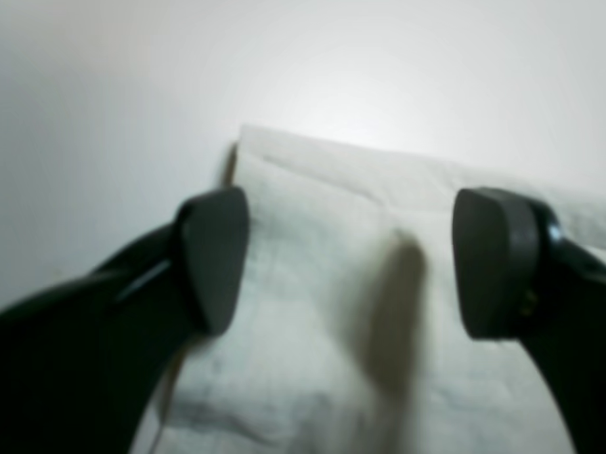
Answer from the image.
[INFO] camera-to-point at (330, 385) distance: 13 cm.
[INFO] farther of the point at (287, 62) and the point at (167, 305): The point at (287, 62).
[INFO] measured distance the point at (167, 305) to the point at (542, 423): 16 cm.
